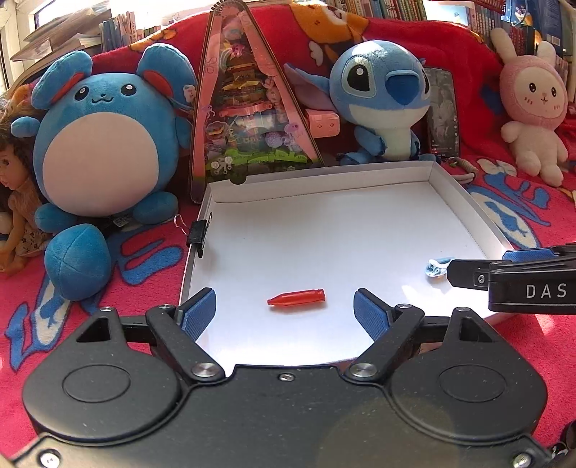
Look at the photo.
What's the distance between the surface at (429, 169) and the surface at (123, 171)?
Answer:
My estimate is 379 mm.
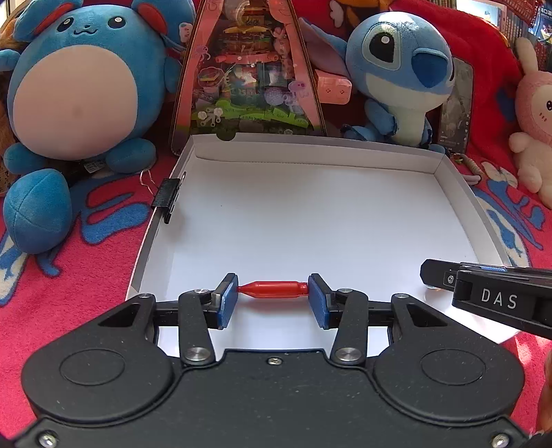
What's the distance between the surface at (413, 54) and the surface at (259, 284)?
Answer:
My estimate is 254 mm.
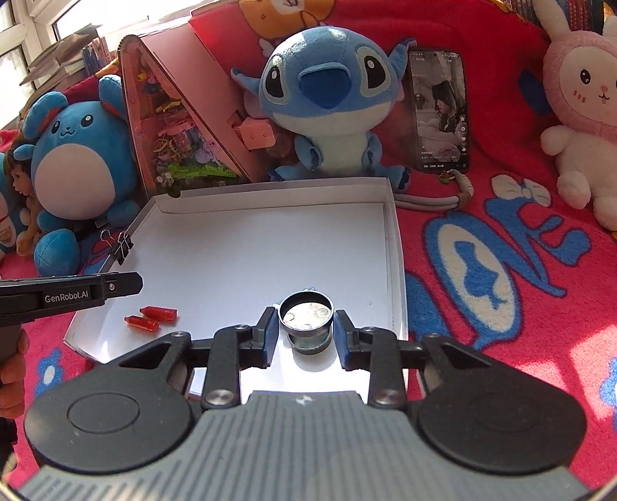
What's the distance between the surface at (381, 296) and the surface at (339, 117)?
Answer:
My estimate is 169 mm.
